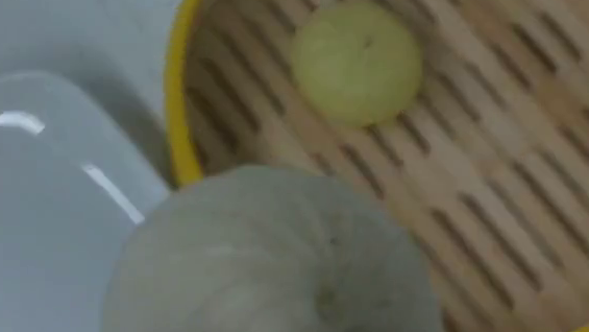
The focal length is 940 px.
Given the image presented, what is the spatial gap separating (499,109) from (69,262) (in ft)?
0.65

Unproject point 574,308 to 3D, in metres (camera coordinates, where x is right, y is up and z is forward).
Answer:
(0.113, -0.058, 0.388)

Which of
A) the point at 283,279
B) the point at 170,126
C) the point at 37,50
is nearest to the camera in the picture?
the point at 283,279

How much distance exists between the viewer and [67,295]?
1.322ft

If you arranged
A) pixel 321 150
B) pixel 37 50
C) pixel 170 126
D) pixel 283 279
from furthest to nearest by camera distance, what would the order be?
1. pixel 37 50
2. pixel 321 150
3. pixel 170 126
4. pixel 283 279

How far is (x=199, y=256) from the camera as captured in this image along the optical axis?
0.12 metres

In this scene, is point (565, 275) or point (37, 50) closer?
point (565, 275)

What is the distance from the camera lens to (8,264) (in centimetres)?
40.5

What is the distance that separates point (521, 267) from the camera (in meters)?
0.40

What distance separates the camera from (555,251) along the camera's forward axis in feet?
1.31

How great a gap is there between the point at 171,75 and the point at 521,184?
0.15 m

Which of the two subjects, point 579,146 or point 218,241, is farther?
point 579,146

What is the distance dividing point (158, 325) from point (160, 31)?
339 mm

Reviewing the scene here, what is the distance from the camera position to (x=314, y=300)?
0.372ft

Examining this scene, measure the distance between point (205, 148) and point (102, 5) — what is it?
10.2cm

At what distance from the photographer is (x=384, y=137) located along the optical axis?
0.41m

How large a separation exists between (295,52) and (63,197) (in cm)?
12.1

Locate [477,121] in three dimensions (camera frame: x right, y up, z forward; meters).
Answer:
(0.079, 0.019, 0.416)

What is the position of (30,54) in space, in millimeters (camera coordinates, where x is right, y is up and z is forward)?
(-124, 52, 440)

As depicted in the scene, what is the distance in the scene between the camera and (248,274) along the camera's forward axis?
0.381ft

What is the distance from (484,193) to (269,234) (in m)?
0.30

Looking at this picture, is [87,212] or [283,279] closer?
[283,279]

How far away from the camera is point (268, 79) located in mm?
416
